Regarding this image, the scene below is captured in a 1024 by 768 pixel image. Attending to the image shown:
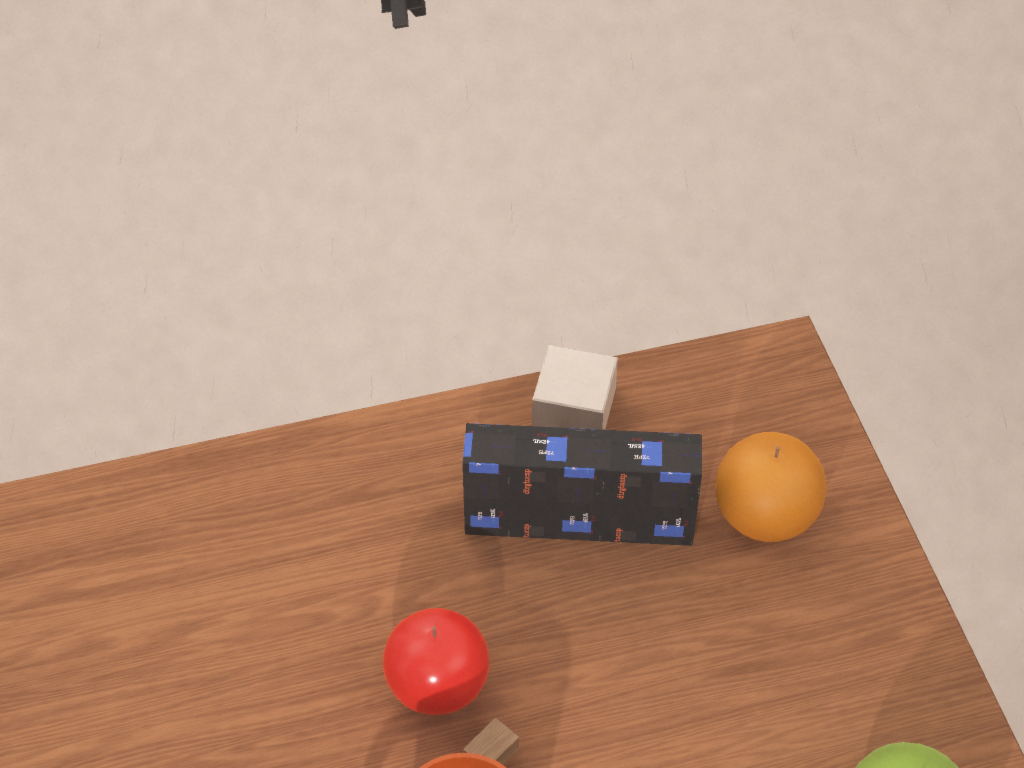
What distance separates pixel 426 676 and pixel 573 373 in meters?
0.294

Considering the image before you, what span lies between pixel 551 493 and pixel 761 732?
222mm

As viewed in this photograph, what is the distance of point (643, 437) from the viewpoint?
1.325m

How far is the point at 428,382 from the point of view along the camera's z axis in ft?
7.726

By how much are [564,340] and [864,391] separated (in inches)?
15.20

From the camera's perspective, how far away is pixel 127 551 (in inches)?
54.00

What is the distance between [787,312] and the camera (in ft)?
7.969

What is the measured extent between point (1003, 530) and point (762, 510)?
0.977m

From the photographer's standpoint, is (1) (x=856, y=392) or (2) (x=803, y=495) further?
(1) (x=856, y=392)

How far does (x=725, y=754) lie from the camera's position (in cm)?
126.7

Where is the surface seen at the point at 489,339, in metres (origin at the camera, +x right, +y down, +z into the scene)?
(-0.029, -0.057, 2.400)

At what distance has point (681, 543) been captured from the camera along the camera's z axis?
4.502 feet

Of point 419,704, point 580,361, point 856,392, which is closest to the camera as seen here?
point 419,704

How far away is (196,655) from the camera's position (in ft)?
4.318

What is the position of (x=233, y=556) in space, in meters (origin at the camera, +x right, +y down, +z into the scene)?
(-0.205, 0.127, 1.369)

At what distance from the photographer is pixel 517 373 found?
2.364 meters

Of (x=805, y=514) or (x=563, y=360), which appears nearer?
(x=805, y=514)
